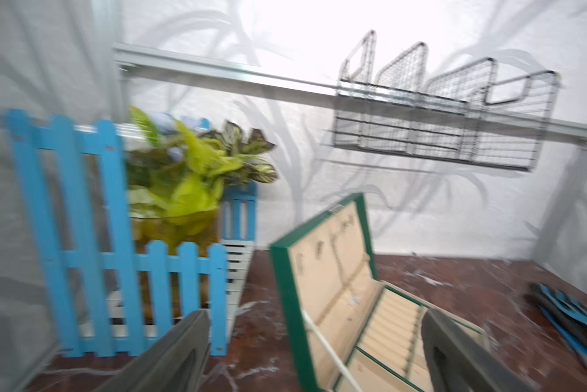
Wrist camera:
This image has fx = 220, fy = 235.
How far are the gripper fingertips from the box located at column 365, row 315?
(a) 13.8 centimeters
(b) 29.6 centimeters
(b)
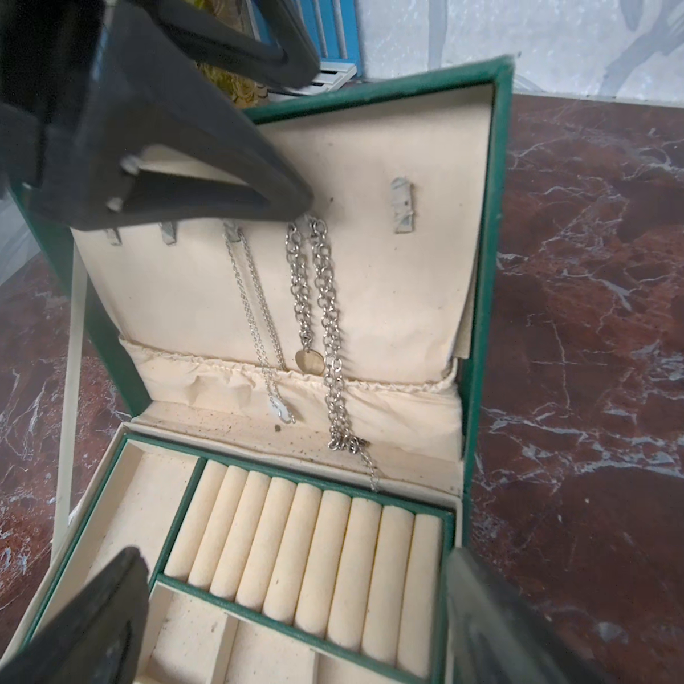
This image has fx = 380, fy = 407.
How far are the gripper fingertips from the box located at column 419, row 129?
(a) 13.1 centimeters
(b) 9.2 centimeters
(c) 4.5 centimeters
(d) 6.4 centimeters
(a)
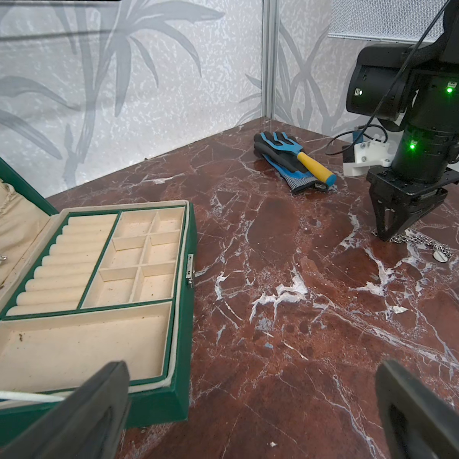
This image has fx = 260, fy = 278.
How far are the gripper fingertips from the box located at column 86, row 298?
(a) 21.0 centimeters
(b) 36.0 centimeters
(a)
